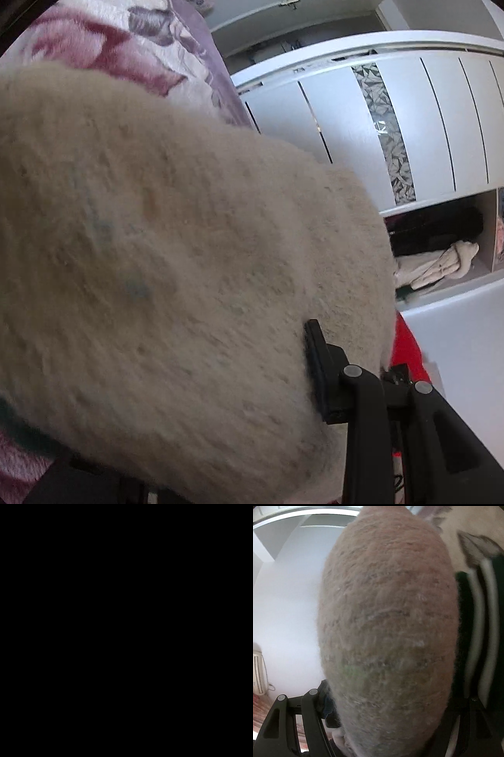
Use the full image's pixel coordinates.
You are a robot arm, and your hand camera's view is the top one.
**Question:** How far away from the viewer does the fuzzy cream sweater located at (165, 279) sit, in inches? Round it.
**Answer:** Approximately 3in.

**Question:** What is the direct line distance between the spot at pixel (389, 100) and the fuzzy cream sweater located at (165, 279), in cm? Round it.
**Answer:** The distance is about 126cm.

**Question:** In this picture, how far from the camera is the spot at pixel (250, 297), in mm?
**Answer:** Estimated at 99mm.

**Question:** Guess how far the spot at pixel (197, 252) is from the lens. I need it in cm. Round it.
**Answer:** The depth is 9cm.

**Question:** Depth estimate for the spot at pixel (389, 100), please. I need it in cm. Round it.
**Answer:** Somewhere near 84cm.

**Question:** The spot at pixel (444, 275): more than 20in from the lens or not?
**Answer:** yes

